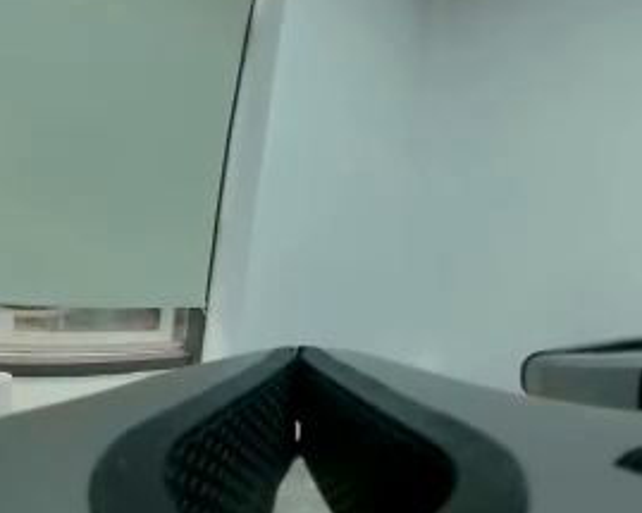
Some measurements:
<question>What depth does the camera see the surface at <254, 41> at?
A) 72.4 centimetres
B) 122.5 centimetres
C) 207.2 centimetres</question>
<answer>B) 122.5 centimetres</answer>
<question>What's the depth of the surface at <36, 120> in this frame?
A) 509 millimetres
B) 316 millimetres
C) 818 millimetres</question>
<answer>C) 818 millimetres</answer>
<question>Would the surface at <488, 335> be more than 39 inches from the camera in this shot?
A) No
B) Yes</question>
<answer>B) Yes</answer>
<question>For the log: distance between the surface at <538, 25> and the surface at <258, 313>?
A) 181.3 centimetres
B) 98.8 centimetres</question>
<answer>A) 181.3 centimetres</answer>
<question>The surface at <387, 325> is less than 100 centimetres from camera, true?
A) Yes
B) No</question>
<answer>B) No</answer>
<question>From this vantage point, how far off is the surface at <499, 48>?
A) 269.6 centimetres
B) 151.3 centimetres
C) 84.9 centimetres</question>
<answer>B) 151.3 centimetres</answer>
